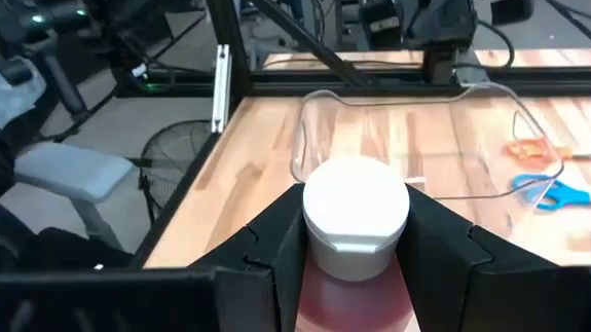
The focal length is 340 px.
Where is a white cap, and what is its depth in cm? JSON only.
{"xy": [357, 199], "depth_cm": 9.0}
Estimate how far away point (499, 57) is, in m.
0.677
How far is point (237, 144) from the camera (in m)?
0.533
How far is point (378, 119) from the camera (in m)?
0.552
